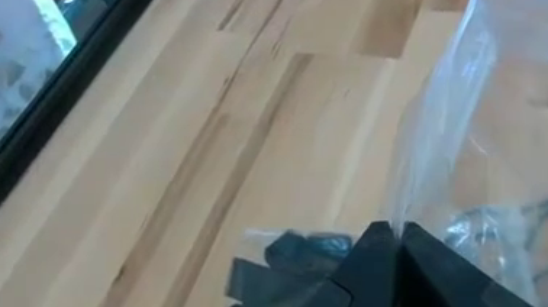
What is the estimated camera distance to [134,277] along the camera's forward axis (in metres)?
0.318

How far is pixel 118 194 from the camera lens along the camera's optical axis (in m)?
0.363

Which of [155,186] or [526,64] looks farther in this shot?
[155,186]

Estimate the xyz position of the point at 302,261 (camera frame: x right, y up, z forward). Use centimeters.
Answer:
(1.5, -5.4, 23.3)

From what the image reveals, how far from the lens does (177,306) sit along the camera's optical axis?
294 mm

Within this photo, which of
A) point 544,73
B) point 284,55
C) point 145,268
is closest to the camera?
point 544,73

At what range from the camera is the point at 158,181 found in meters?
0.356

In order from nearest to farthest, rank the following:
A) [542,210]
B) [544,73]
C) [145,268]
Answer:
[542,210]
[544,73]
[145,268]

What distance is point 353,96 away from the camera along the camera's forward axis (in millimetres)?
336

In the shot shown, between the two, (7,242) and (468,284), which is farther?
(7,242)

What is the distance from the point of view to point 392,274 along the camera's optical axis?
0.249ft

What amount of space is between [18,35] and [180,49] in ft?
3.356

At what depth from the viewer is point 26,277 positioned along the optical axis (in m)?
0.350

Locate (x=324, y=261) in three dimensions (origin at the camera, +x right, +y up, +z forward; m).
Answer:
(0.025, -0.054, 0.230)

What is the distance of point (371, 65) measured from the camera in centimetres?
34.6

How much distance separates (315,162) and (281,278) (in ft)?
0.352

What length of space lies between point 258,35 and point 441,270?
1.167 ft

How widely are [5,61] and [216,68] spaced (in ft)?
3.517

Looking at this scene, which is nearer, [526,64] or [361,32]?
[526,64]

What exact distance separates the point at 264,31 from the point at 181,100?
9.1cm

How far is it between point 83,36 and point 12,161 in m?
0.129

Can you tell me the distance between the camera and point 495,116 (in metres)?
0.276

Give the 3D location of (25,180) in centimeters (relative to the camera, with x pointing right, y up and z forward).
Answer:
(-19.7, -2.2, 40.7)
